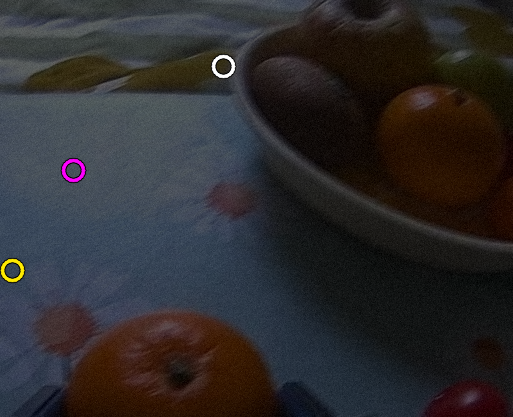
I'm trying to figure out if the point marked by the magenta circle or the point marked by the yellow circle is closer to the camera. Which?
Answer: the point marked by the yellow circle
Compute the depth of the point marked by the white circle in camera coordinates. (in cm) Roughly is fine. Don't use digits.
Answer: sixty-six centimetres
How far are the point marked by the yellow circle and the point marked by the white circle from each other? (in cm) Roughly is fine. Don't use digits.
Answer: fifty centimetres
